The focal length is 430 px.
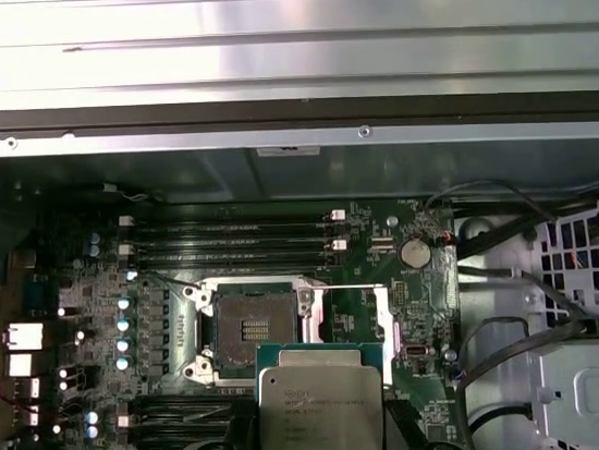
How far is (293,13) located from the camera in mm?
361

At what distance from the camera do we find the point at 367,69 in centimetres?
35.5

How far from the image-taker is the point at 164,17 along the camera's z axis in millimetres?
362

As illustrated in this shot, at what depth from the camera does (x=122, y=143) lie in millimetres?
165

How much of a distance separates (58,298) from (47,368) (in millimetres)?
49

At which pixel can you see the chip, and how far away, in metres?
(321, 412), 0.147 metres

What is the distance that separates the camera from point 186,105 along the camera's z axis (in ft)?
0.545

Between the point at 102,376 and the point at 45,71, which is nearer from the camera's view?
the point at 102,376

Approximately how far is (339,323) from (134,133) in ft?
0.637

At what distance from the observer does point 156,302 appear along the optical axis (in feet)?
0.992

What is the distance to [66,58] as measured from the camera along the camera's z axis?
359 millimetres

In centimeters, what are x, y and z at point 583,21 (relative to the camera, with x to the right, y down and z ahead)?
(23.1, -16.6, 35.8)

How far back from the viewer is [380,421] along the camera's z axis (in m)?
0.146

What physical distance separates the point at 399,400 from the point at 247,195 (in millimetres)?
185

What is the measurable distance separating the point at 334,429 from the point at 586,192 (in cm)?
24.3

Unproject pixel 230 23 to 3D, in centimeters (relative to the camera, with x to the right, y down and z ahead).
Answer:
(-5.8, -16.8, 36.1)

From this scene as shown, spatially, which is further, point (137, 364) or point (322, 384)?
point (137, 364)

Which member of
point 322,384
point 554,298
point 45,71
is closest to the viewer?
point 322,384
